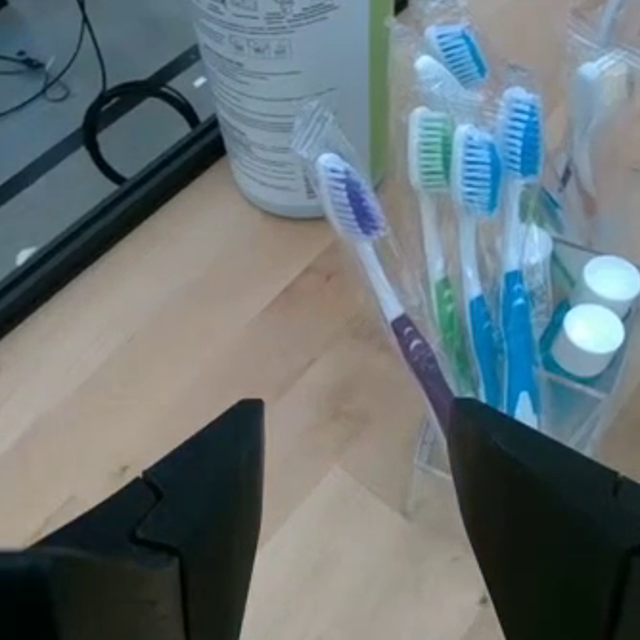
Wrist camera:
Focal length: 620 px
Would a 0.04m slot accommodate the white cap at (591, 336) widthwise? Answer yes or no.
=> Yes
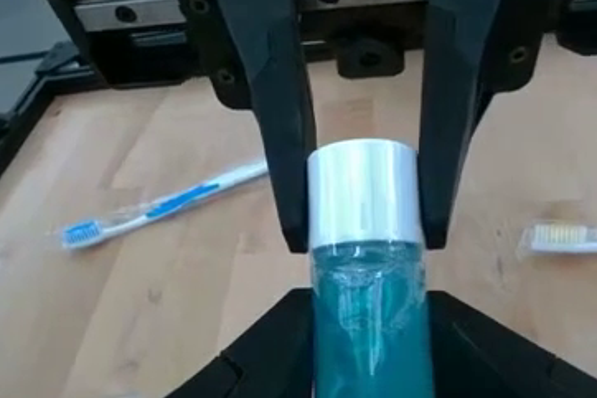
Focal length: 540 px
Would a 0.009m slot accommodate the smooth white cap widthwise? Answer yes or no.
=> No
